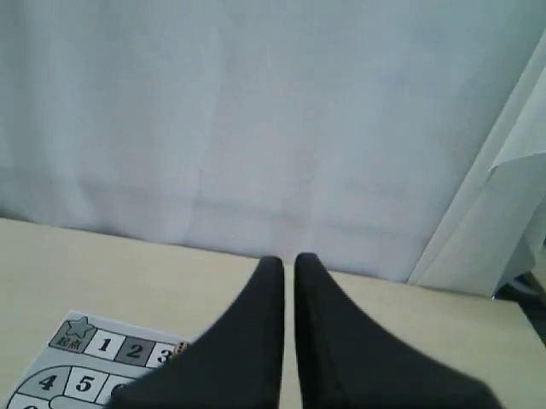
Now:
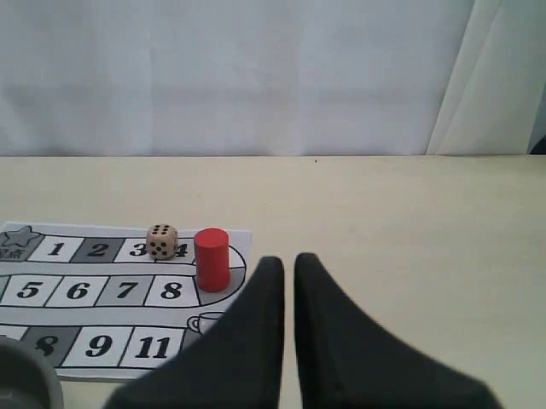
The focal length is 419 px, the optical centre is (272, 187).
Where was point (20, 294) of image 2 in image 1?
[78, 387]
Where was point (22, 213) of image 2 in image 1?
[81, 300]
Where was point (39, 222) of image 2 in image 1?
[94, 315]
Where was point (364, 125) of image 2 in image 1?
[360, 253]
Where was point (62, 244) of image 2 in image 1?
[109, 341]
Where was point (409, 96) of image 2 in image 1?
[400, 239]
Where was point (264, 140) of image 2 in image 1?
[276, 249]
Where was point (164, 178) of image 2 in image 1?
[190, 276]
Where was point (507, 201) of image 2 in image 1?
[460, 351]
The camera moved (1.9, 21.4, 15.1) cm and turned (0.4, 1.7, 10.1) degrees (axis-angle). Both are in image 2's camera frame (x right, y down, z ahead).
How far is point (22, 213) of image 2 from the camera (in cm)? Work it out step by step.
Same point in image 1: (81, 300)
Lens distortion: small
Corrected for the turn = (81, 300) rotated by (-0.4, -1.7, -10.1) degrees = (89, 338)
Parallax in y = 338 - 213 = 125 px
Pixels from centre = 338 - 187 = 151 px
Depth = (focal length * move down - pixels from centre * move ahead) / parallax = (419 * 21.4 - 151 * 15.1) / 125 = (8966.6 - 2280.1) / 125 = 6686.5 / 125 = 53.5 cm
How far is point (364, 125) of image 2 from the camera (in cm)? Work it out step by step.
Same point in image 1: (360, 253)
Lens distortion: small
Corrected for the turn = (360, 253) rotated by (-0.4, -1.7, -10.1) degrees = (358, 240)
Parallax in y = 240 - 125 = 115 px
Pixels from centre = 240 - 187 = 53 px
Depth = (focal length * move down - pixels from centre * move ahead) / parallax = (419 * 21.4 - 53 * 15.1) / 115 = (8966.6 - 800.3) / 115 = 8166.3 / 115 = 71.0 cm
